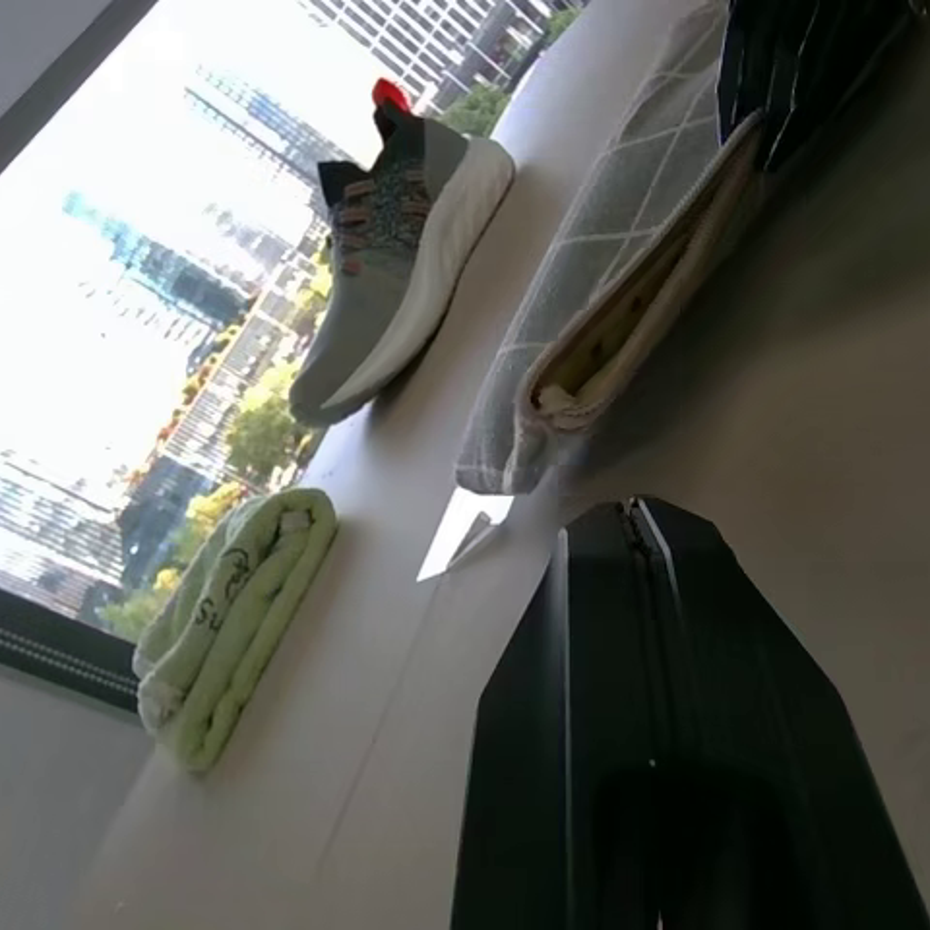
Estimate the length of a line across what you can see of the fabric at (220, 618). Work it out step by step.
Physical size ≈ 14.9 cm
Endpoints: (158, 738), (289, 490)
Size in pixels = sqrt((289 - 158)^2 + (738 - 490)^2) = 280 px
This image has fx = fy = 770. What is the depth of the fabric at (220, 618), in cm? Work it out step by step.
Distance from the camera = focal length * physical size / size in pixels = 770 * 14.9 / 280 = 41.0 cm
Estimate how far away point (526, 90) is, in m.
0.738
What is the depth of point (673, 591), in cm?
7.1
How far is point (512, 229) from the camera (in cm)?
45.9
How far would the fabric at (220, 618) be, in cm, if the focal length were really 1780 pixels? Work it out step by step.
Distance from the camera = focal length * physical size / size in pixels = 1780 * 14.9 / 280 = 94.7 cm
